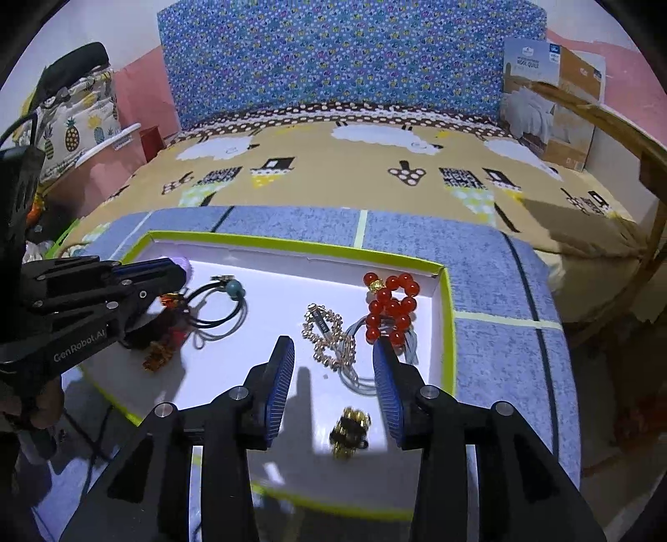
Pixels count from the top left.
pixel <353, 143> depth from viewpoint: 63.1 centimeters
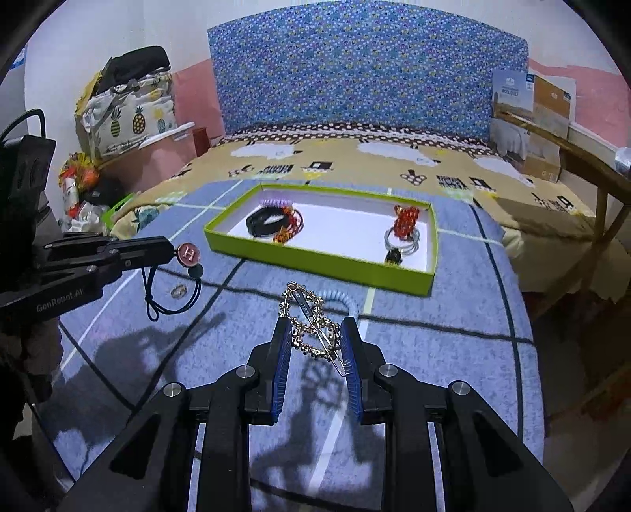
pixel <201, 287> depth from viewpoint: 25.3 centimeters
